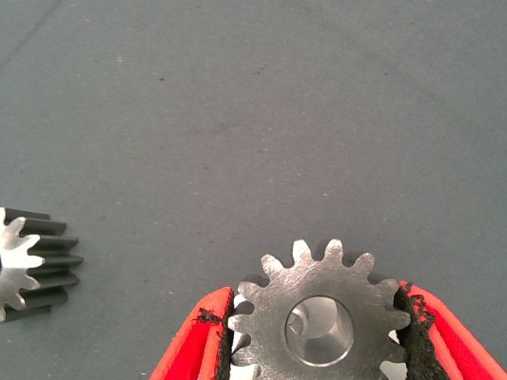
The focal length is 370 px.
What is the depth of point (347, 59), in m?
0.188
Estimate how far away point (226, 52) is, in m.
0.189
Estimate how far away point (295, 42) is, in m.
0.189
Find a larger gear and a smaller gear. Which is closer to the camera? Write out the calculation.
Larger gear: pixel (324, 369), depth ≈ 7.9 cm
Smaller gear: pixel (25, 263), depth ≈ 14.8 cm
Depths: 7.9 < 14.8
Closer: larger gear
